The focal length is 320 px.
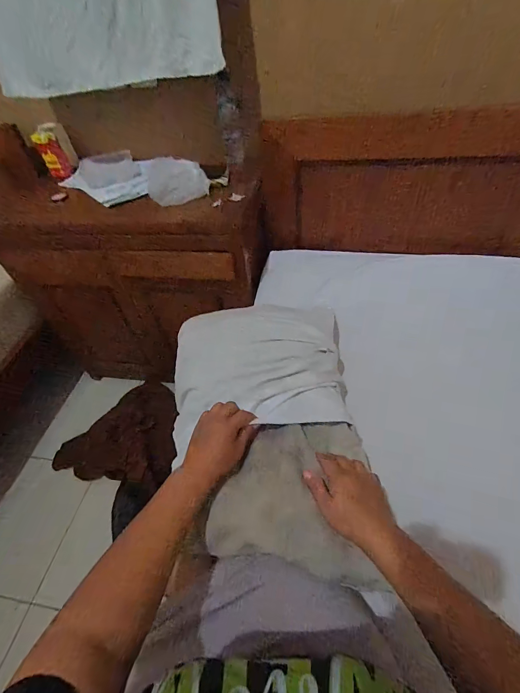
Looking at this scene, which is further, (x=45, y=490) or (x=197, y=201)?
(x=45, y=490)

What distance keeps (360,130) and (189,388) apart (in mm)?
832

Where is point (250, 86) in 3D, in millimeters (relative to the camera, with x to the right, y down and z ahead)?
(-26, -748, 924)

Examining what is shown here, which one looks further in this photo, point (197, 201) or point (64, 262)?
point (64, 262)

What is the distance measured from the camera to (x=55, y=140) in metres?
1.029

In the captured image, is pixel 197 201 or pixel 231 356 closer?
pixel 231 356

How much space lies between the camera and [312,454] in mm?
464

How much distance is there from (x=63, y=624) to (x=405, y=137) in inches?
44.94

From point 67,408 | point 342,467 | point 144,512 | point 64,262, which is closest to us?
point 144,512

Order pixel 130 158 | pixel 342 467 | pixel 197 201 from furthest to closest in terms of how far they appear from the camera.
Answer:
pixel 130 158
pixel 197 201
pixel 342 467

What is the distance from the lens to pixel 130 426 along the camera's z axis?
1.237 metres

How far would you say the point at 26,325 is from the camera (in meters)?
1.140

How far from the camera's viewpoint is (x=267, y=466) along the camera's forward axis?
1.405 ft

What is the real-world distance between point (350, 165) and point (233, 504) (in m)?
0.949

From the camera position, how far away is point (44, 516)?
3.368ft

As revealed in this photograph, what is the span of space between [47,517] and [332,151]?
142.2cm

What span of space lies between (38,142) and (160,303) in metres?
0.604

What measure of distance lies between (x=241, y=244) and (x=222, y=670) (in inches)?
33.46

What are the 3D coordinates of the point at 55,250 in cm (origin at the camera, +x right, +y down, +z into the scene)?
(-73.0, -34.5, 115.2)

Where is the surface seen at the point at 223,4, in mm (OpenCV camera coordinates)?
(-89, -832, 783)

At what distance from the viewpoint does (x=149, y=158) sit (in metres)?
1.041

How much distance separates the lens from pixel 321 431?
505 mm

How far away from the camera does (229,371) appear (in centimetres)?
58.2
